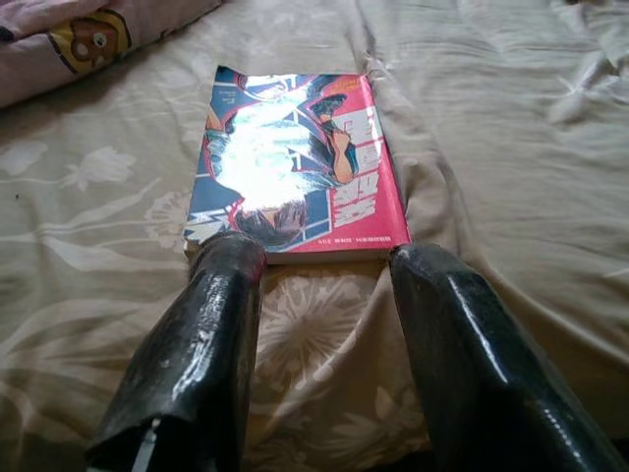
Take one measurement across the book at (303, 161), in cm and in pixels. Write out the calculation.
Actual size ≈ 13.0 cm
Edge pixels: (199, 157), (392, 166)
Apparent size = sqrt((392 - 199)^2 + (166 - 157)^2) = 193 px
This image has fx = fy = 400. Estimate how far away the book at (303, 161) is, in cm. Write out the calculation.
Depth = focal length * actual size / apparent size = 400 * 13.0 / 193 = 26.9 cm
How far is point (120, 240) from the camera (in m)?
0.230
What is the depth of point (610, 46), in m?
0.430
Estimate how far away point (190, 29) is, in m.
0.380
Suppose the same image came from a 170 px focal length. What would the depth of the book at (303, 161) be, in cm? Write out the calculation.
Depth = focal length * actual size / apparent size = 170 * 13.0 / 193 = 11.5 cm
